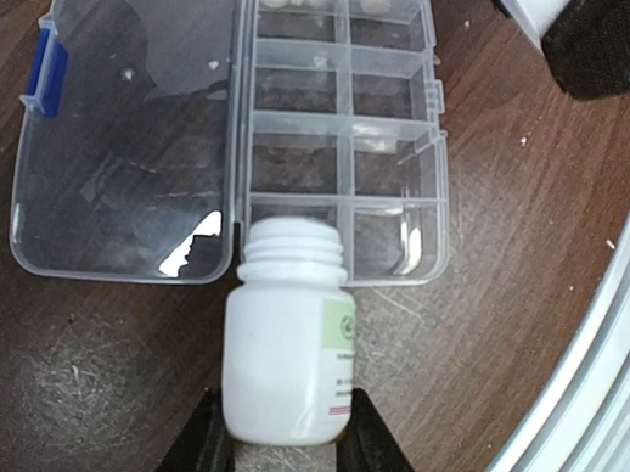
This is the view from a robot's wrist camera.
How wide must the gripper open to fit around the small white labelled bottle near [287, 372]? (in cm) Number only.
2.7
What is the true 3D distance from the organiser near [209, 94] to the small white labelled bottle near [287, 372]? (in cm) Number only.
10.1
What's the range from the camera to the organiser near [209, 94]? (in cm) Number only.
14.1
